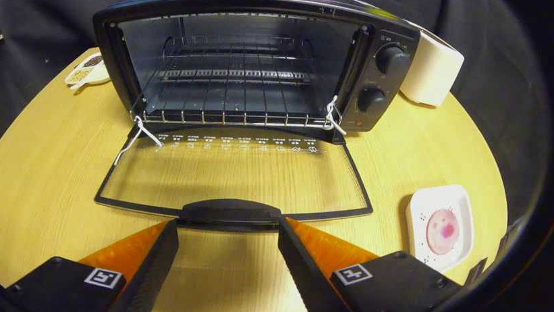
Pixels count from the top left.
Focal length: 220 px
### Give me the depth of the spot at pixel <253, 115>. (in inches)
The estimated depth of the spot at pixel <253, 115> from the camera is 9.9in.

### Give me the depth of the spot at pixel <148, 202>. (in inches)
The estimated depth of the spot at pixel <148, 202> from the camera is 8.6in.

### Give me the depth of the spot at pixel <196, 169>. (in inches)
The estimated depth of the spot at pixel <196, 169> from the camera is 10.4in.

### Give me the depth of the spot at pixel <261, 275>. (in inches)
The estimated depth of the spot at pixel <261, 275> from the camera is 7.8in.

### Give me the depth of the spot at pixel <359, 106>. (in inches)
The estimated depth of the spot at pixel <359, 106> from the camera is 9.8in.

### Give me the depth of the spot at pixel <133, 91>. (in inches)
The estimated depth of the spot at pixel <133, 91> from the camera is 7.6in.

